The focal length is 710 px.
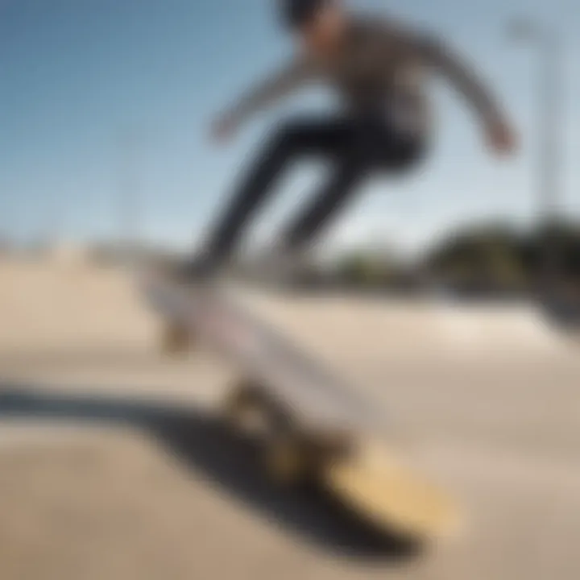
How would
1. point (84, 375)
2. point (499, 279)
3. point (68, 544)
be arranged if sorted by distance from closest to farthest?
point (68, 544) → point (84, 375) → point (499, 279)

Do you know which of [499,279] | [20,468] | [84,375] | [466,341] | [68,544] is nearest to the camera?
[68,544]

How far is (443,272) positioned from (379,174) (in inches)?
397

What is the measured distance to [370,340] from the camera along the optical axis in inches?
316

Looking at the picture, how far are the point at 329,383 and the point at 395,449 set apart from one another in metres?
0.76

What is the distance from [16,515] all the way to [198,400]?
1610 millimetres

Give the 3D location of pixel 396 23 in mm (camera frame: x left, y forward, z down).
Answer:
(-351, 2326, -876)

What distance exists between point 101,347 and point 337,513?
14.3 feet

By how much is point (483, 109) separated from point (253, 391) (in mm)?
1352

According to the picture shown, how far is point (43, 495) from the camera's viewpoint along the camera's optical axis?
2219 mm

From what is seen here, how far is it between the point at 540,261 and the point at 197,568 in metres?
8.70

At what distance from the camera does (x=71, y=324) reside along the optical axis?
7.18 m

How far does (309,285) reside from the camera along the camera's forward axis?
8.20 meters

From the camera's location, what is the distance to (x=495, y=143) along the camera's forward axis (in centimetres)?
240

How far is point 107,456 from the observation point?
98.0 inches

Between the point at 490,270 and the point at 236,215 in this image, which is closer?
the point at 236,215

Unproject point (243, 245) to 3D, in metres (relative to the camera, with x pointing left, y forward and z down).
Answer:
(0.17, 2.56, -0.16)

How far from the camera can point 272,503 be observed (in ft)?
8.02

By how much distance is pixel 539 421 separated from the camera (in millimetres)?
4383

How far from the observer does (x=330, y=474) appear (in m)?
2.53

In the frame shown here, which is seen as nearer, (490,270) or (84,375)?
(84,375)

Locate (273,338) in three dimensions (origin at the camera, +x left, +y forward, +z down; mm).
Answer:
(66, 2838, 196)

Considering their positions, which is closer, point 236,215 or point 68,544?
point 68,544
